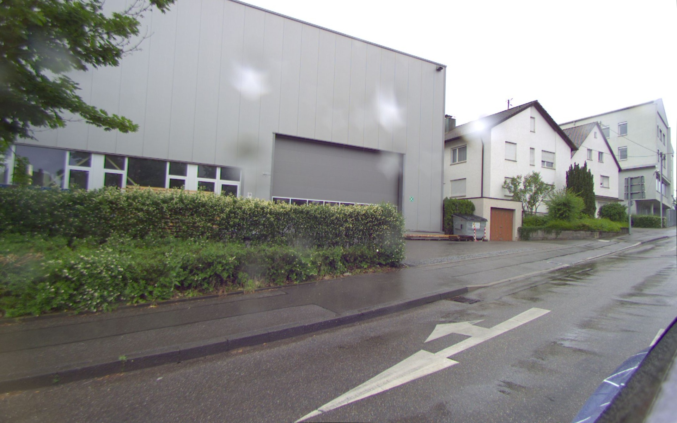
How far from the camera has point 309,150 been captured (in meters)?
18.9

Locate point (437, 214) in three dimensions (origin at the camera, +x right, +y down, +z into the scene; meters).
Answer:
(6.48, 0.41, 21.96)

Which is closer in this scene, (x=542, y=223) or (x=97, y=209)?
(x=97, y=209)

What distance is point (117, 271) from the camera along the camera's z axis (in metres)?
5.18

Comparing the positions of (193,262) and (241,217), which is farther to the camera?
(241,217)

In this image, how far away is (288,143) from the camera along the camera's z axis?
18.4m

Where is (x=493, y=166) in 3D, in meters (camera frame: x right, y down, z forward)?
(12.07, -3.00, 26.56)

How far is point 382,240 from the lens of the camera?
8.96 meters

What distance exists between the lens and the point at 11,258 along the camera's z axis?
16.2ft

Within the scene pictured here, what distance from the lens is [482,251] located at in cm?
1337

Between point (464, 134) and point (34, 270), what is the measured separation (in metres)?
28.8

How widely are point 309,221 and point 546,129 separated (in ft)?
95.8

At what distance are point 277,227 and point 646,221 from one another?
50123mm

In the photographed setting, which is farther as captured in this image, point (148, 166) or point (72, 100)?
point (148, 166)

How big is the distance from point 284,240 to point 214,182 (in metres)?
9.65

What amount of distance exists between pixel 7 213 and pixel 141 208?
85.2 inches

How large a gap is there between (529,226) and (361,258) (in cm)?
1968

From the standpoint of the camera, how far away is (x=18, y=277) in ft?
15.5

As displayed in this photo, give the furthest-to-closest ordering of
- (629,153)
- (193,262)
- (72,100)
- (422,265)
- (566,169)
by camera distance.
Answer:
(629,153) → (566,169) → (422,265) → (72,100) → (193,262)

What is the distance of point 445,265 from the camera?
9.57m

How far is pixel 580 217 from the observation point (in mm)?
23214

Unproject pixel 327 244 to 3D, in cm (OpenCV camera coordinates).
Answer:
(-17, 84, 834)

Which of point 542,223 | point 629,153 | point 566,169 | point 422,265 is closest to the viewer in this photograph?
point 422,265
